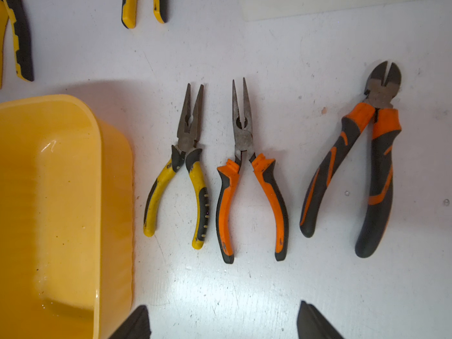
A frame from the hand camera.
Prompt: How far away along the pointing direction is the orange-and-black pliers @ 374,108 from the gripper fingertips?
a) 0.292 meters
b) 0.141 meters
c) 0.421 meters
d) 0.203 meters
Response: b) 0.141 meters

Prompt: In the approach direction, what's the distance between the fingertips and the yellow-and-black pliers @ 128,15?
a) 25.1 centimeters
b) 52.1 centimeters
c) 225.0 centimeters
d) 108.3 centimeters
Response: a) 25.1 centimeters

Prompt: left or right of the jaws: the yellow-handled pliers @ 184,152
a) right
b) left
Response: b) left

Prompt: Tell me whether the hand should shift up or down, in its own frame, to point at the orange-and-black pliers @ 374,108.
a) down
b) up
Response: b) up

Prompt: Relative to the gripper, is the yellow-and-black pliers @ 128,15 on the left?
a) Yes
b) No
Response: a) Yes

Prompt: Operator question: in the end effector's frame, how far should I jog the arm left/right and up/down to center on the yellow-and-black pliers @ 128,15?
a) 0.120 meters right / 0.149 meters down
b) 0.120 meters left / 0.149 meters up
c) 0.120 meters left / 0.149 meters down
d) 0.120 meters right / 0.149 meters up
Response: b) 0.120 meters left / 0.149 meters up

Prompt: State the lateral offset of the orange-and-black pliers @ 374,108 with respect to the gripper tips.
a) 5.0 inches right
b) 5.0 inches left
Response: a) 5.0 inches right

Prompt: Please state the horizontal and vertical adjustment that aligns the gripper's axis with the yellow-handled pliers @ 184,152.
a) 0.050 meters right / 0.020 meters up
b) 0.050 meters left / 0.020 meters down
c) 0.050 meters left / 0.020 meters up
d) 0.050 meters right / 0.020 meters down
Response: c) 0.050 meters left / 0.020 meters up

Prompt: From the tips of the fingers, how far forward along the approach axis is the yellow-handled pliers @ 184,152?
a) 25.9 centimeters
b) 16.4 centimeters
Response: b) 16.4 centimeters

